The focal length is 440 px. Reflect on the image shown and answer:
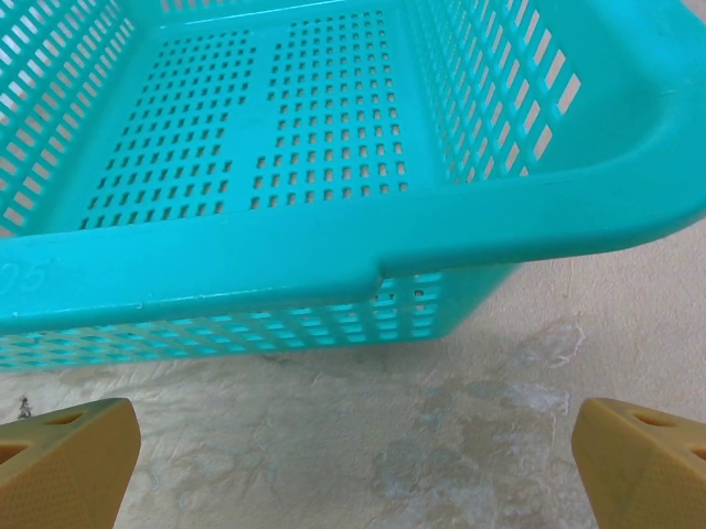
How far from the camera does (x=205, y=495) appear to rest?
5.52 inches

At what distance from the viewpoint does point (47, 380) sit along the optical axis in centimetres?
17.2

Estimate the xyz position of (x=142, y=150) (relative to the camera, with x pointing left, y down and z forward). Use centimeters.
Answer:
(12.0, -6.4, 24.9)

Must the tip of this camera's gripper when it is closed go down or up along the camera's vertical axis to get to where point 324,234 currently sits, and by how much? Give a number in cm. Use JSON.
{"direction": "up", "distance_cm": 3.8}

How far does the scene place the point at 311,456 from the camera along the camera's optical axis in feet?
0.470

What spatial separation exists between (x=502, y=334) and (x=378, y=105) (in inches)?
5.84

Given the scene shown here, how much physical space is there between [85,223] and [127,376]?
94 millimetres

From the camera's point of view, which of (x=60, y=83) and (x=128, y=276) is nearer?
(x=128, y=276)

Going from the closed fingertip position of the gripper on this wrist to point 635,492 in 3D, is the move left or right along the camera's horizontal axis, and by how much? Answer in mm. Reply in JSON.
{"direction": "right", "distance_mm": 49}

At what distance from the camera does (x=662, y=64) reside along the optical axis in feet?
0.242

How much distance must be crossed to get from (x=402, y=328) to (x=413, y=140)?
0.118 metres

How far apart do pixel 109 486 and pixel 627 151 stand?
0.367 ft

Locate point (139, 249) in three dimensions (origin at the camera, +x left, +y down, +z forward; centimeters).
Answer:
(3.0, -0.2, 6.2)

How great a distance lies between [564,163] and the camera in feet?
0.331

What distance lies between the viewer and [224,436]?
0.151 meters

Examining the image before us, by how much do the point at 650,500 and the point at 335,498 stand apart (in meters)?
0.090

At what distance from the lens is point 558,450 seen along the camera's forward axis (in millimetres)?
135

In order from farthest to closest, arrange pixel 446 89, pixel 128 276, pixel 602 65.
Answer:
pixel 446 89 > pixel 602 65 > pixel 128 276

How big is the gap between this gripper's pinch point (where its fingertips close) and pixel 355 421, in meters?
0.058

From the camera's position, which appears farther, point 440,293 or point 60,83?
point 60,83

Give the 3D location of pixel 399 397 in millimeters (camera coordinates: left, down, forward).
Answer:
(-17, 47, 151)

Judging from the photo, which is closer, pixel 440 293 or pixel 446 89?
pixel 440 293

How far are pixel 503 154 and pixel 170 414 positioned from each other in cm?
14.7

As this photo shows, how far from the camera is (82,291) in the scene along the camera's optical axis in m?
0.062

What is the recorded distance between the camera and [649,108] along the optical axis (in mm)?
72

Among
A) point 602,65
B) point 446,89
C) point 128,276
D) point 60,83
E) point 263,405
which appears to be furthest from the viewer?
point 60,83

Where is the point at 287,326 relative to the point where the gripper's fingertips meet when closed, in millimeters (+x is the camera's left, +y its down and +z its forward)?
(19, -15, 31)
